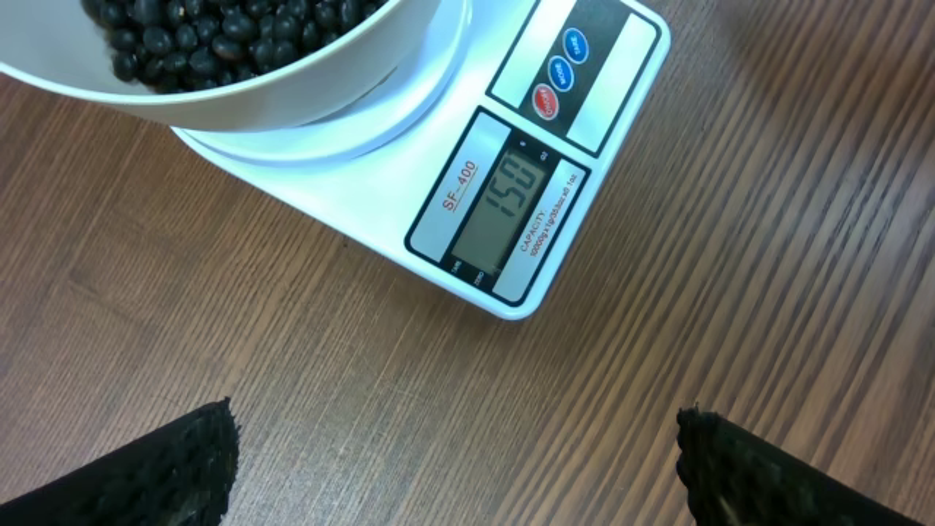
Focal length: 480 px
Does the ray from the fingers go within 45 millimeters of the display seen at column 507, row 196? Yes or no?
Yes
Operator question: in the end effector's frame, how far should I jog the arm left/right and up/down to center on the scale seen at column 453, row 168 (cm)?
Left: 0.6 centimeters, up: 2.1 centimeters
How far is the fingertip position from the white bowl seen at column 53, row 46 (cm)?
Approx. 17.6 centimeters
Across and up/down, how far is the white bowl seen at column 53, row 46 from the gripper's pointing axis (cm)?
Left: 13.2 centimeters, up: 6.9 centimeters
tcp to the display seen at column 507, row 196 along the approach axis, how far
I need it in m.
Approx. 0.122 meters
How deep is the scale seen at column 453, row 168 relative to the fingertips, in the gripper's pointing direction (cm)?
Approx. 12.5 centimeters
